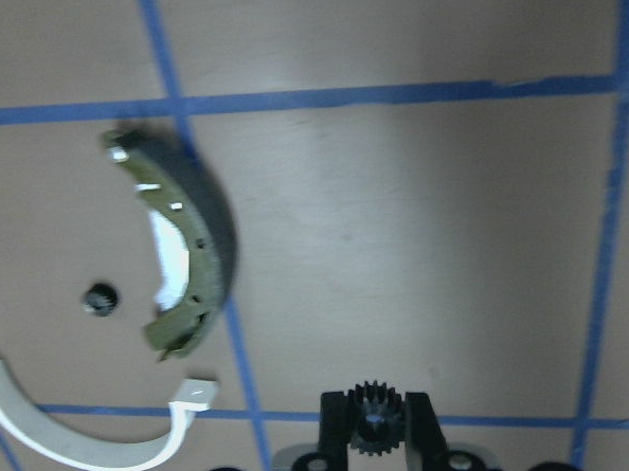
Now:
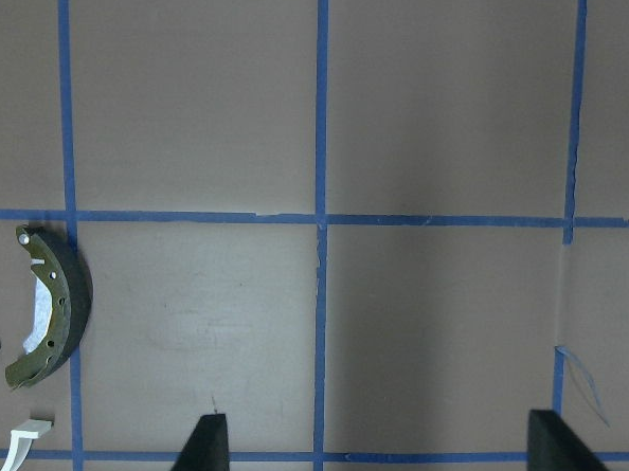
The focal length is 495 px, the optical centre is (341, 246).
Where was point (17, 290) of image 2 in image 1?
[129, 226]
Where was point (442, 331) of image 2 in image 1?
out of view
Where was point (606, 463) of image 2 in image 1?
out of view
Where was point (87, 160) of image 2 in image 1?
[181, 1]
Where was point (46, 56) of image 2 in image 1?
out of view
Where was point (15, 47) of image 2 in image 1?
out of view
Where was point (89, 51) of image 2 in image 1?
out of view
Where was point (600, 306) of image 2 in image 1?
out of view
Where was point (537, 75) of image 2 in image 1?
out of view
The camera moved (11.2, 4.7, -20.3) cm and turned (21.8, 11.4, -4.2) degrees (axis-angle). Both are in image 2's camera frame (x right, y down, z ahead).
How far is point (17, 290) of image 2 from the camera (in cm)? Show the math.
In image 1: (129, 226)
Lens distortion: small
With the camera's turn undone = (129, 226) rotated by (-21.8, -11.4, 4.2) degrees = (-23, 408)
Disparity in y = 408 - 290 = 118 px
Pixels from centre = 408 - 246 = 162 px
Depth = (focal length · move down - pixels from centre · move ahead) / disparity = (495 · 4.7 - 162 · (-20.3)) / 118 = (2326.5 - (-3288.6)) / 118 = 5615.1 / 118 = 47.6 cm
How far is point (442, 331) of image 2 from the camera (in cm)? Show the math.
In image 1: out of view, so can't triangulate
Depth ≈ 49.8 cm
